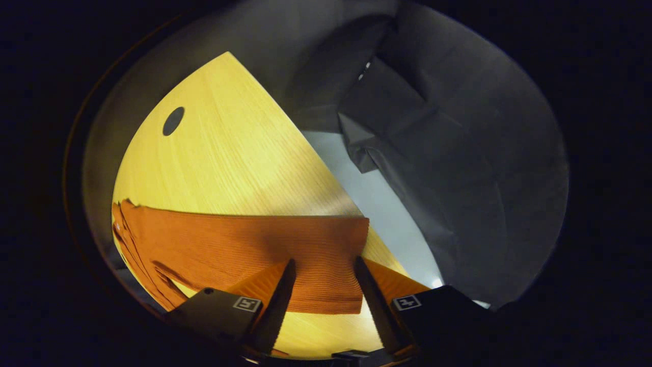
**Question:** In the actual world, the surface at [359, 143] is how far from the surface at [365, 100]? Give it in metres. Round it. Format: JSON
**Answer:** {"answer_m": 0.26}

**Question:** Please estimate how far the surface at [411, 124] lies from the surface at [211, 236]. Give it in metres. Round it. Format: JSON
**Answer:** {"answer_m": 0.61}

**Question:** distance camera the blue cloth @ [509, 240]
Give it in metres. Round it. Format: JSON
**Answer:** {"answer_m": null}

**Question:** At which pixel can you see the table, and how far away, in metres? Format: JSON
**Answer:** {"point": [229, 153], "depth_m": 0.15}

